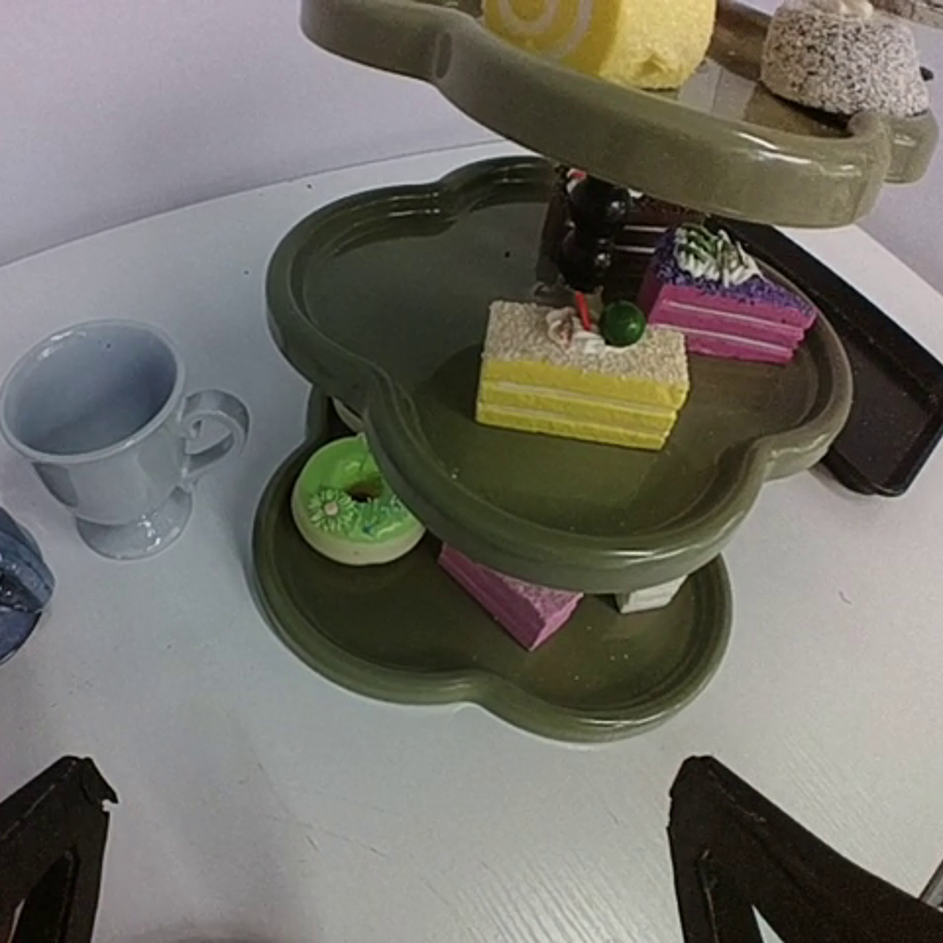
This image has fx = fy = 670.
<question>Which way would you flick the yellow layered cake, right or left from the camera's view, to widen its gap to the pale cup?
A. right
B. left</question>
<answer>A. right</answer>
<question>If the image were flipped only top to bottom, which side of the yellow layered cake would the pale cup be on, right or left?
A. right
B. left</question>
<answer>B. left</answer>
<question>Which would a lidar pulse from the camera bounce back from later: the yellow layered cake or the green doughnut?
A. the yellow layered cake
B. the green doughnut</question>
<answer>B. the green doughnut</answer>
